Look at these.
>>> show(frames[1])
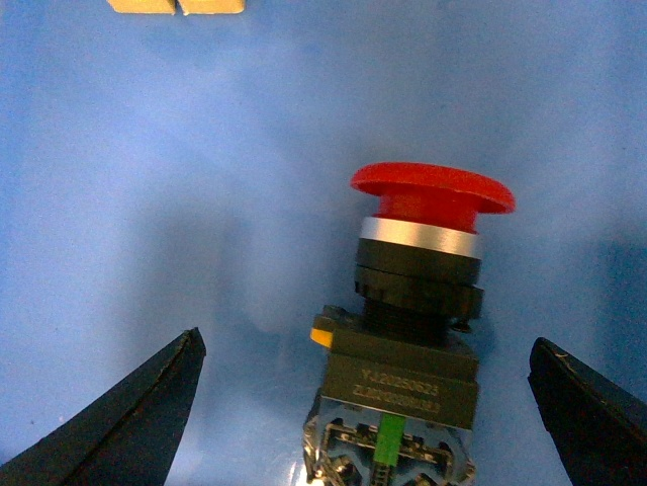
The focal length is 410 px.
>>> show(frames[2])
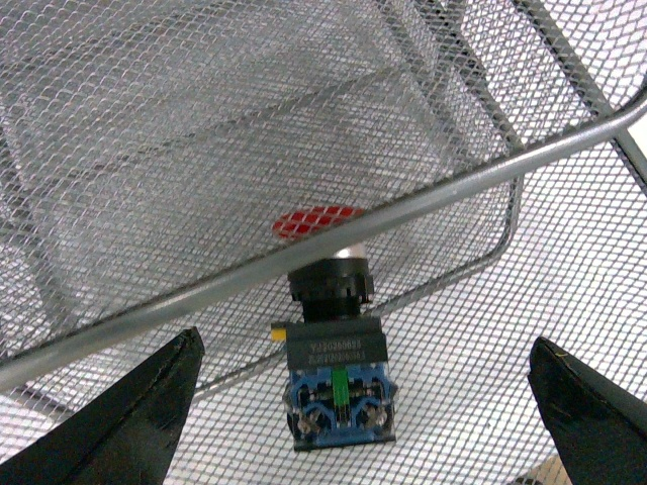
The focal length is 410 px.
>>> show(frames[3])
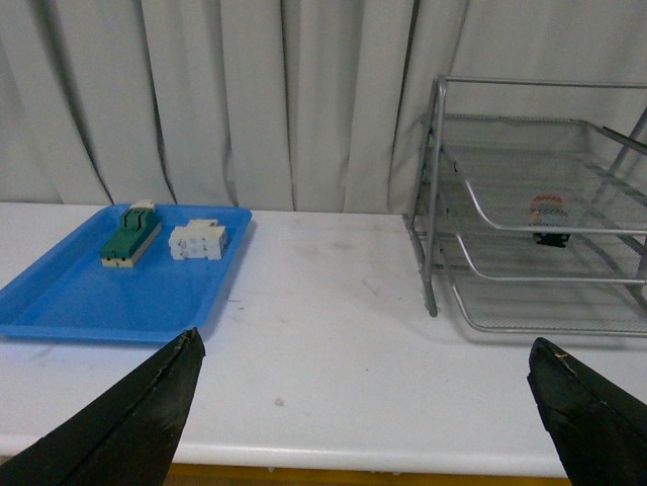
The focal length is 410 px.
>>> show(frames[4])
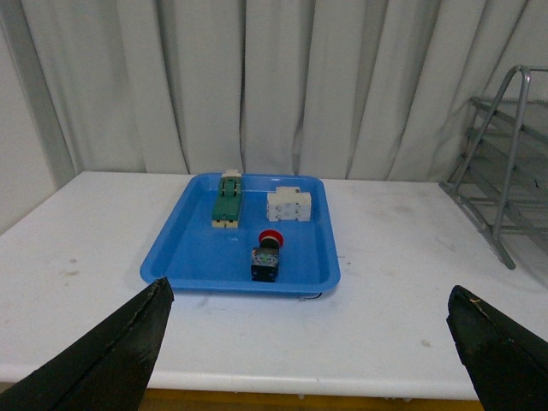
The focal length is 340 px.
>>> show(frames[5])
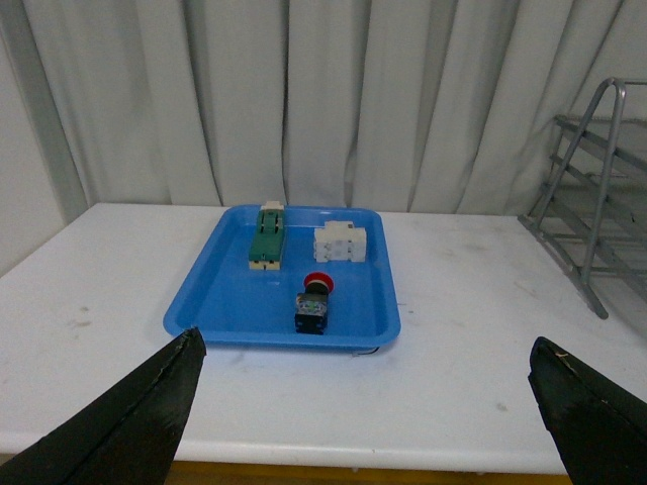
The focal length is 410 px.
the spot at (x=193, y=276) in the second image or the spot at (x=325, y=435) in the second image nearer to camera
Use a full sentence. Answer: Between the spot at (x=193, y=276) in the second image and the spot at (x=325, y=435) in the second image, the lens is nearest to the spot at (x=193, y=276) in the second image.
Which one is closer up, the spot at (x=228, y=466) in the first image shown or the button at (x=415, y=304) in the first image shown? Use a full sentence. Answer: Depth-wise, of the spot at (x=228, y=466) in the first image shown and the button at (x=415, y=304) in the first image shown, the nearer is the button at (x=415, y=304) in the first image shown.
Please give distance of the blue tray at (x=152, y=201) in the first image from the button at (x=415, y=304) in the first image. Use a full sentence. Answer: The estimated distance from the button at (x=415, y=304) in the first image to the blue tray at (x=152, y=201) in the first image is 9.0 cm.
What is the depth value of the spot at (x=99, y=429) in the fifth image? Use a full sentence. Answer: The spot at (x=99, y=429) in the fifth image lies at roughly 6.6 cm from the camera.
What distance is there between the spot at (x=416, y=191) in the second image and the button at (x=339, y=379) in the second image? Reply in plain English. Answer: Straight-line distance, the spot at (x=416, y=191) in the second image to the button at (x=339, y=379) in the second image: 6.5 cm.
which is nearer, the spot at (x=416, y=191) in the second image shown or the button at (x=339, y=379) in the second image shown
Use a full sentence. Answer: Looking at the spot at (x=416, y=191) in the second image shown and the button at (x=339, y=379) in the second image shown, the camera sits closer to the spot at (x=416, y=191) in the second image shown.
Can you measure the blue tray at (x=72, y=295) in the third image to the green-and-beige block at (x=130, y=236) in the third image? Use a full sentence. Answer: The Euclidean distance from the blue tray at (x=72, y=295) in the third image to the green-and-beige block at (x=130, y=236) in the third image measures 12.0 cm.
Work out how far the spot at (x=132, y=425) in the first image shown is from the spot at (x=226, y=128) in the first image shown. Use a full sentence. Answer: The vector from the spot at (x=132, y=425) in the first image shown to the spot at (x=226, y=128) in the first image shown has a length of 9.0 cm.
